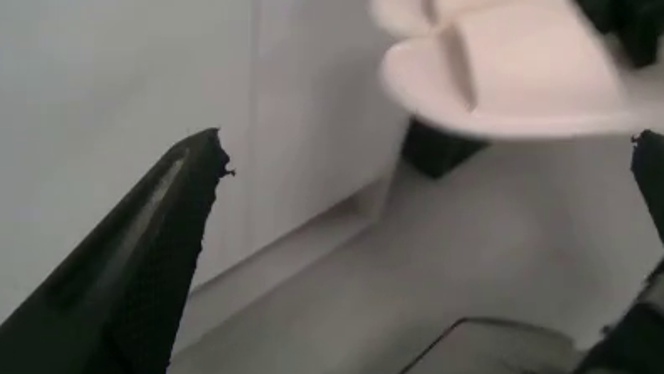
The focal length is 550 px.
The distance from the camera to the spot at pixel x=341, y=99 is 52 centimeters.
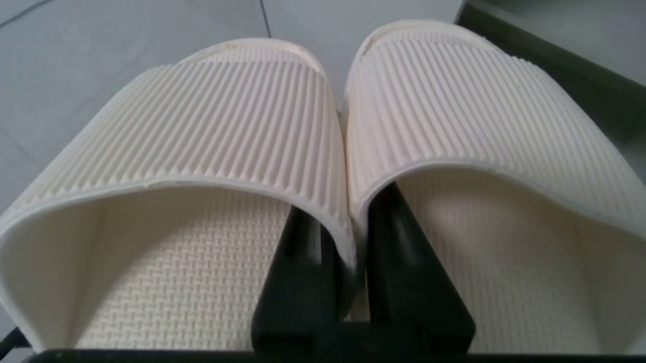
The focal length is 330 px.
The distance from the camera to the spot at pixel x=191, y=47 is 80 centimeters.
